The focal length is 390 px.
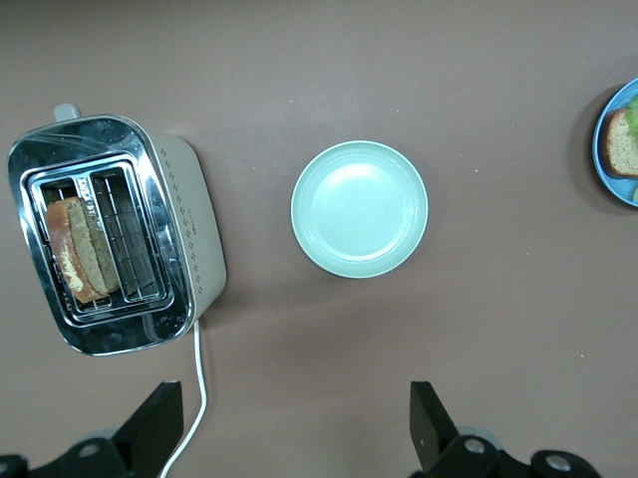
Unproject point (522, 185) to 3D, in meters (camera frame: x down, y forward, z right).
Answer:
(-0.088, 0.585, 0.306)

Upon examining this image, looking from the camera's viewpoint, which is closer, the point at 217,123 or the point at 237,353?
the point at 217,123

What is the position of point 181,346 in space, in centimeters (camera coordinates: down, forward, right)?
(16.2, 60.5, -22.0)

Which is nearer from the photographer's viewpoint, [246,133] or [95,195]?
[95,195]

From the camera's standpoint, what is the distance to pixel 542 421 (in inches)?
25.16

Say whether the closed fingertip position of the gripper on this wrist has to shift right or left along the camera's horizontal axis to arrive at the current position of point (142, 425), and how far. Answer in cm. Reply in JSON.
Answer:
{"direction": "left", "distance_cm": 4.5}

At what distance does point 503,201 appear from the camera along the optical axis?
588 millimetres

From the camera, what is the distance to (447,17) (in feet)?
1.802

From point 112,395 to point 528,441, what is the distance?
27.17 inches

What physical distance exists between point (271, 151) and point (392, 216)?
0.202m

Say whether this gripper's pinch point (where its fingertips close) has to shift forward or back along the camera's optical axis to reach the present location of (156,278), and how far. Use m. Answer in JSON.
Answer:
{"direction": "forward", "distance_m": 0.241}

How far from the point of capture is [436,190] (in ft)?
1.913

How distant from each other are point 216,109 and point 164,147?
0.517 ft

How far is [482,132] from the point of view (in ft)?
1.881

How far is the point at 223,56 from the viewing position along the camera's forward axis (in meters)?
0.548

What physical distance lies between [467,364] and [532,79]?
17.69 inches

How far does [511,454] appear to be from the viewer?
0.646 metres

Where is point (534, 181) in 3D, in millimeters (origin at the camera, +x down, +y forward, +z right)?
(-94, 585, 324)

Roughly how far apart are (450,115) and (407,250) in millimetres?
210

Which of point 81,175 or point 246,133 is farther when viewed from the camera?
point 246,133

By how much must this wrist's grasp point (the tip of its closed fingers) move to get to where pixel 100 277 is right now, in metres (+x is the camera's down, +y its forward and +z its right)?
(-0.028, 0.223, -0.214)

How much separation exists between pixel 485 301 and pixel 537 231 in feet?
0.440

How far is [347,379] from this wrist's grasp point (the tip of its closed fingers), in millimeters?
485

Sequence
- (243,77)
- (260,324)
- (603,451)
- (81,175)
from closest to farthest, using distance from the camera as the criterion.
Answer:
(81,175)
(243,77)
(260,324)
(603,451)

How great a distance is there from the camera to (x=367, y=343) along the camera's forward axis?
612 mm

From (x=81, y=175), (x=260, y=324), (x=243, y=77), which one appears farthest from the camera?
(x=260, y=324)

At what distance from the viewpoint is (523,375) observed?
62.7cm
